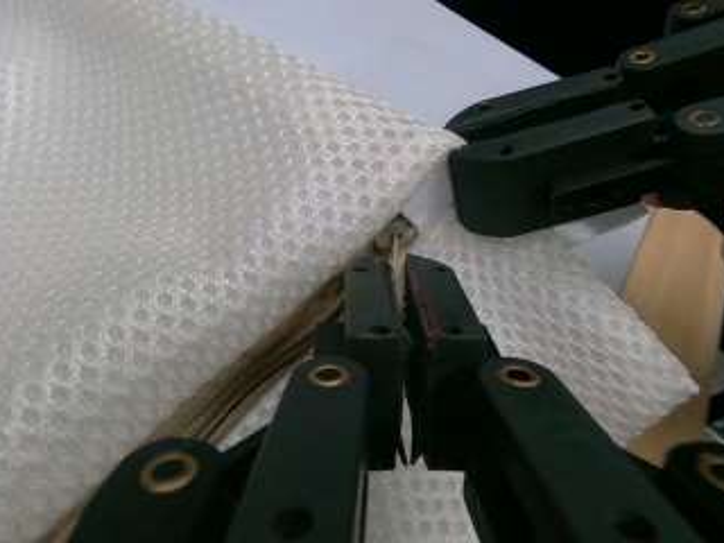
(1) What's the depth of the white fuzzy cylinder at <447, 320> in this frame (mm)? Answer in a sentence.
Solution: I'd need a view that shows the white fuzzy cylinder, and this one doesn't.
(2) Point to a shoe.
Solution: I can't spot any shoe.
(3) how far away is pixel <306, 390> from the zipper at <252, 378>
I need it in mm. Answer in a sentence.
Solution: The distance from the zipper at <252, 378> to pixel <306, 390> is 50 mm.
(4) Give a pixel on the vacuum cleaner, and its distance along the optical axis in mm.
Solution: I'd need a view that shows the vacuum cleaner, and this one doesn't.
